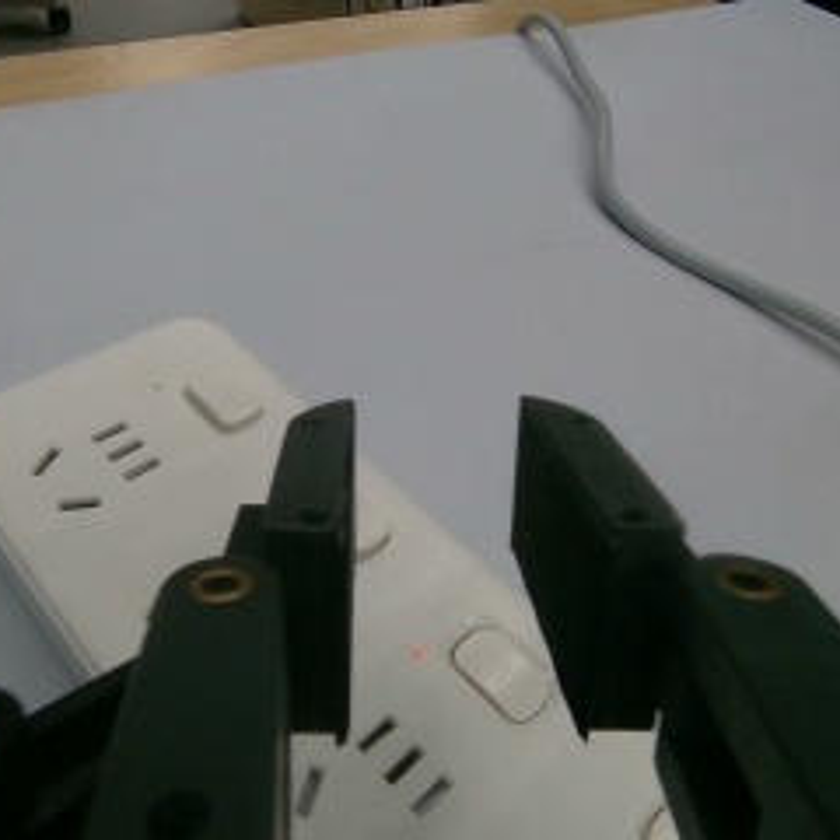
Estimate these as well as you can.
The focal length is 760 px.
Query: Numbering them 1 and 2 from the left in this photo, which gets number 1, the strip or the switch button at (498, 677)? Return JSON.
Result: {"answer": "the strip"}
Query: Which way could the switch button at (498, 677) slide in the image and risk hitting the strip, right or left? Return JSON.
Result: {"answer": "left"}
